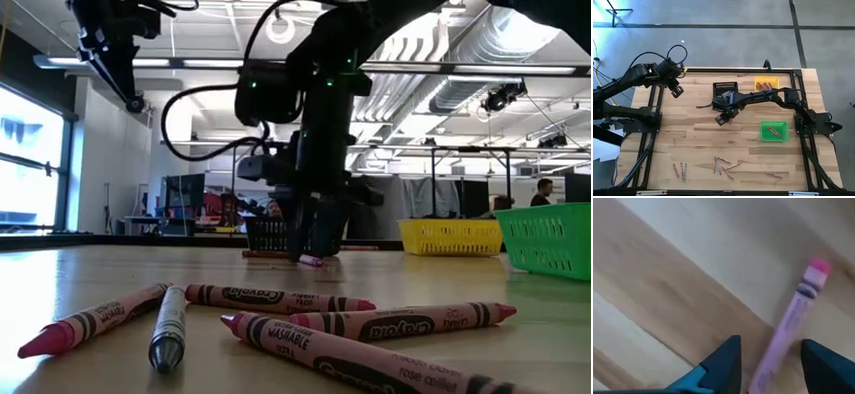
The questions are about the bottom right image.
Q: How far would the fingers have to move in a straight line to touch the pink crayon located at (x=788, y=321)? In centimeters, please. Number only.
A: 1.3
